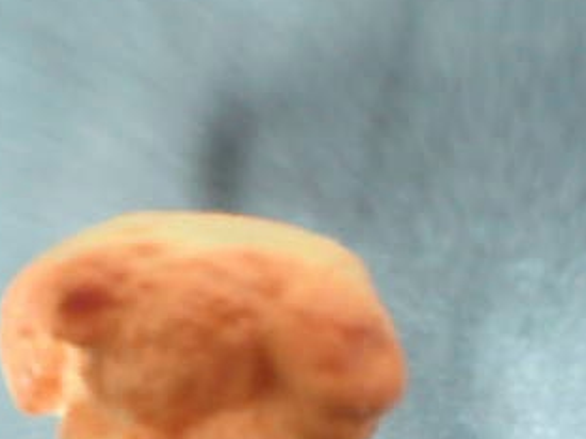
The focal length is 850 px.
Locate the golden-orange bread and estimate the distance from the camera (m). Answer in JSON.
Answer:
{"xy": [198, 390], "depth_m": 0.087}

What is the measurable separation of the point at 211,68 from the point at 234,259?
2.92 inches

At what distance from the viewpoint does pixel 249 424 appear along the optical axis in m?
0.088

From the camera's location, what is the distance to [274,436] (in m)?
0.087

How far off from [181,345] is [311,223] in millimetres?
79

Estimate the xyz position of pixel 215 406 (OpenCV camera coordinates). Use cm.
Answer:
(-0.8, 1.9, 8.7)

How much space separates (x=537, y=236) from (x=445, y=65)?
0.114 feet

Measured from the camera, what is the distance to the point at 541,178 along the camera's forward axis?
15.6 centimetres

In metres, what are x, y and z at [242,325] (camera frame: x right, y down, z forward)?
(-0.005, 0.011, 0.088)

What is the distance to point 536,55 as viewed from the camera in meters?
0.153

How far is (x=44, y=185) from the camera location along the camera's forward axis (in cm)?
16.6

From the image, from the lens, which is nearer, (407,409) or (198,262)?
(198,262)

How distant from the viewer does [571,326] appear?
6.32 inches

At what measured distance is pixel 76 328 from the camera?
8.8 centimetres

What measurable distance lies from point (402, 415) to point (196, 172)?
0.203 feet

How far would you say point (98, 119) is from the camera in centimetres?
16.3

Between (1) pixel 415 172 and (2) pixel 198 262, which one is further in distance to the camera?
(1) pixel 415 172
